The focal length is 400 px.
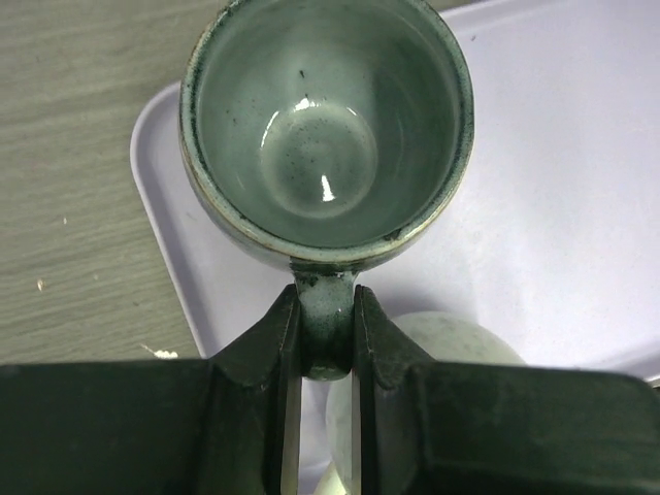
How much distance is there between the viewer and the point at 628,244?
229mm

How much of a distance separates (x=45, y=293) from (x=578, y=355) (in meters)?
0.29

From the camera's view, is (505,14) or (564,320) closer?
(505,14)

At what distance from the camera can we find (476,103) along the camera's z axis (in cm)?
20.5

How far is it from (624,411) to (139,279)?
20.5 centimetres

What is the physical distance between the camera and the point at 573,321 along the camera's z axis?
0.763 feet

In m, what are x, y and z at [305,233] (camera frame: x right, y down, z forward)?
(-0.009, -0.006, 0.143)

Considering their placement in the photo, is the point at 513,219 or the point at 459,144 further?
the point at 513,219

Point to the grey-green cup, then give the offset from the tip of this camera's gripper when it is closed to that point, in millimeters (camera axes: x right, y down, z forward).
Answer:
(327, 114), offset (1, -66, -2)

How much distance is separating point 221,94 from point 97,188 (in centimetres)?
10.5

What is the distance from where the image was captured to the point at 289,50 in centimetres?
13.0

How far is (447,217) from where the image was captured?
0.698ft

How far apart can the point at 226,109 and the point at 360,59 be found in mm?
47

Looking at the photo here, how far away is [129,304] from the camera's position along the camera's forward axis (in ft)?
0.66

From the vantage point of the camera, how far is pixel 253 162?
14.3 cm

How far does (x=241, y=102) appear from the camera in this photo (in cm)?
13.1

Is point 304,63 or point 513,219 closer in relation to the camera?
point 304,63

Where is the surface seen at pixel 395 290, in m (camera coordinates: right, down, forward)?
(0.035, 0.022, 0.216)
